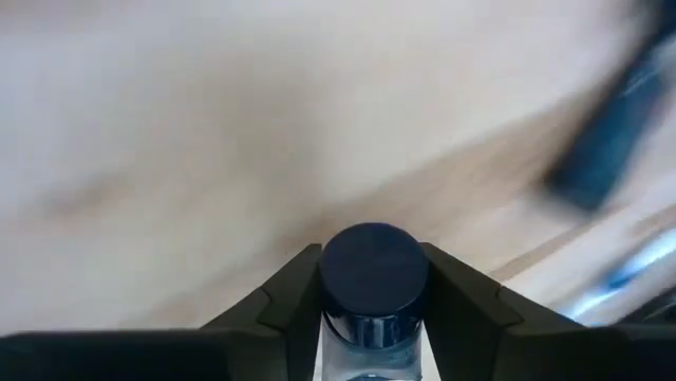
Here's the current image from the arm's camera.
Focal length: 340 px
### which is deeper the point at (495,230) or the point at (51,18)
The point at (495,230)

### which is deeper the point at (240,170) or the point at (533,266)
The point at (533,266)

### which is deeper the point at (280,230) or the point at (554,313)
The point at (280,230)

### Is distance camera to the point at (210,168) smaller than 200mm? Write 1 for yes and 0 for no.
1

